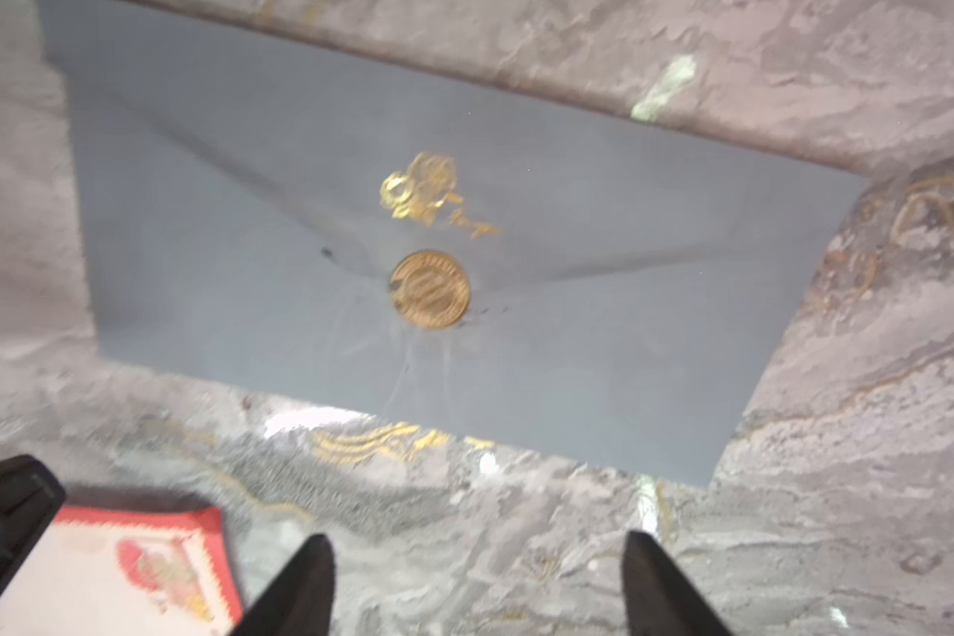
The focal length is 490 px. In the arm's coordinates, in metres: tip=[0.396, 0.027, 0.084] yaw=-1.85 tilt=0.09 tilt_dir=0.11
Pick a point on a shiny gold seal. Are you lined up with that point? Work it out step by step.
Shiny gold seal: pixel (429, 292)
Going straight down, the gripper lands at: (484, 361)
Error right in the picture ≈ -0.018 m
Error up in the picture ≈ 0.023 m
Picture right, in the arm's axes = (cos(yaw), sin(yaw)) = (cos(-1.85), sin(-1.85)) = (-0.276, -0.961)
Picture up, in the arm's axes = (-sin(yaw), cos(yaw)) = (0.961, -0.276)
Move = error right × picture right + error up × picture up = -0.018 × (-0.276, -0.961) + 0.023 × (0.961, -0.276) = (0.027, 0.011) m
New position = tip + move = (0.396, 0.027) + (0.027, 0.011) = (0.423, 0.038) m
Distance to move = √(0.027² + 0.011²) = 0.029 m
Lined up (within 0.02 m)? 0.029 ≥ 0.02, so no
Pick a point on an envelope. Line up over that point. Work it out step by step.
Envelope: pixel (302, 156)
Going straight down, the gripper lands at: (484, 361)
Error right in the picture ≈ -0.053 m
Error up in the picture ≈ 0.062 m
Picture right, in the arm's axes = (cos(yaw), sin(yaw)) = (cos(-1.85), sin(-1.85)) = (-0.276, -0.961)
Picture up, in the arm's axes = (-sin(yaw), cos(yaw)) = (0.961, -0.276)
Move = error right × picture right + error up × picture up = -0.053 × (-0.276, -0.961) + 0.062 × (0.961, -0.276) = (0.074, 0.034) m
New position = tip + move = (0.396, 0.027) + (0.074, 0.034) = (0.470, 0.061) m
Distance to move = √(0.074² + 0.034²) = 0.081 m
Lined up to begin with (within 0.02 m)? 0.081 ≥ 0.02, so no
